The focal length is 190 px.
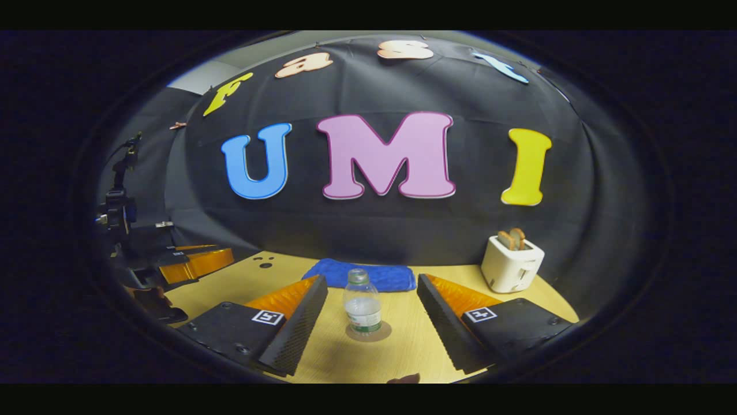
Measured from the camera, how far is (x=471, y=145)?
0.531 m

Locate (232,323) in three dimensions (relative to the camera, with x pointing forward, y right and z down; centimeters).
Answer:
(5.4, -6.3, 5.9)

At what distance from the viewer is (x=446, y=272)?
0.654 meters

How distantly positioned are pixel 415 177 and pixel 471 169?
7.78 inches

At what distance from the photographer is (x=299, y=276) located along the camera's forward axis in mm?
664

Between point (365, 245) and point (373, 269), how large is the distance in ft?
0.353

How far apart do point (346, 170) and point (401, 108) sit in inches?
11.69

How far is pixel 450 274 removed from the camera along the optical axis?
0.638 metres

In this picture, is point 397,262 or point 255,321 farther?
point 397,262

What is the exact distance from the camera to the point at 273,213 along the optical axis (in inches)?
27.62

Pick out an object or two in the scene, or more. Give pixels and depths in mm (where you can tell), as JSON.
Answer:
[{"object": "clear water bottle", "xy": [362, 308]}, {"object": "white toaster", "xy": [510, 265], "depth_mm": 428}, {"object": "round coaster", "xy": [377, 333]}]

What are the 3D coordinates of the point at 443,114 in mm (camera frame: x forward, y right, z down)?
(512, 239, -345)

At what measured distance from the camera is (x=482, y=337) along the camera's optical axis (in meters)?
0.051

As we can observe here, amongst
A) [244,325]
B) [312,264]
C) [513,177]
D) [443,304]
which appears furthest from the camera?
[312,264]

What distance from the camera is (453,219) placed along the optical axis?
0.612 meters

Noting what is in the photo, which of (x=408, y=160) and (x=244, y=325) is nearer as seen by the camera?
(x=244, y=325)

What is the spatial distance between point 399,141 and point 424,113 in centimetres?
13.6

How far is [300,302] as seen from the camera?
94mm
